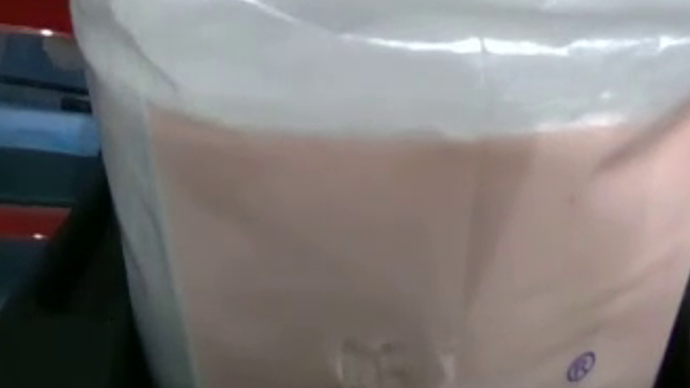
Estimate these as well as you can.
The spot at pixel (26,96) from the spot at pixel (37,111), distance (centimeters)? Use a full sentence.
Between the spot at pixel (26,96) and the spot at pixel (37,111), the distance is 2.0 centimetres.
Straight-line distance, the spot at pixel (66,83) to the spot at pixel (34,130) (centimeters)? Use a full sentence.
Measured in 3D, the distance from the spot at pixel (66,83) to the spot at pixel (34,130) is 5.8 centimetres.
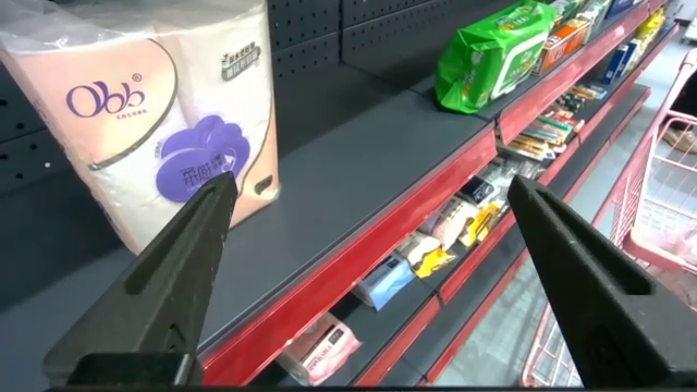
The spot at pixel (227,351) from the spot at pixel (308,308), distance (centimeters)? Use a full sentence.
Between the spot at pixel (227,351) and the spot at pixel (308,308), the distance is 7.6 centimetres.
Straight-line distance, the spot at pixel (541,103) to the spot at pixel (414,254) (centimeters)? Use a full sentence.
Measured in 3D, the distance from the spot at pixel (541,103) to the spot at pixel (414,254) is 39.7 centimetres.
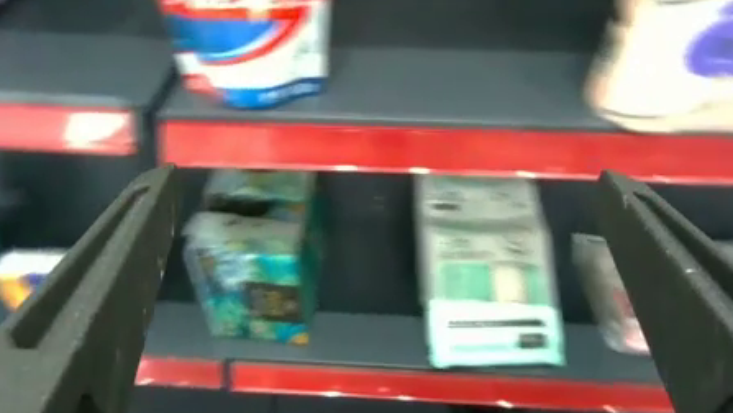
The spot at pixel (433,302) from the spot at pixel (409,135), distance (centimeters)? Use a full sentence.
Between the spot at pixel (433,302) and the spot at pixel (409,135), the distance is 35.7 centimetres.
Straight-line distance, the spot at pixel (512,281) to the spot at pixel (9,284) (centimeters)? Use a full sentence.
Measured in 3D, the distance from the spot at pixel (512,281) to the spot at pixel (9,284) is 77.6 centimetres.
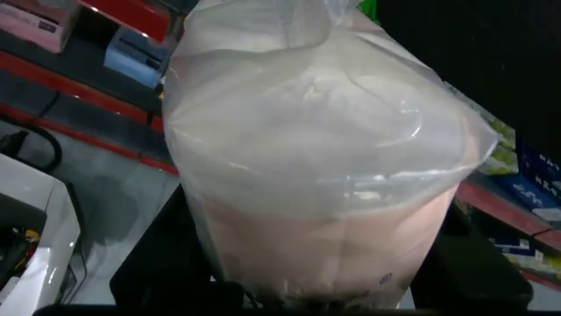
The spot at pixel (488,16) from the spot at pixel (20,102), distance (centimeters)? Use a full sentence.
Between the spot at pixel (488,16) and the spot at pixel (20,102), the distance is 125.5 centimetres.
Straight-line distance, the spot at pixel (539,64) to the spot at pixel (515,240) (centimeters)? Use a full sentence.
Measured in 3D, the distance from the spot at pixel (539,64) to the spot at pixel (515,240) is 72.0 centimetres.
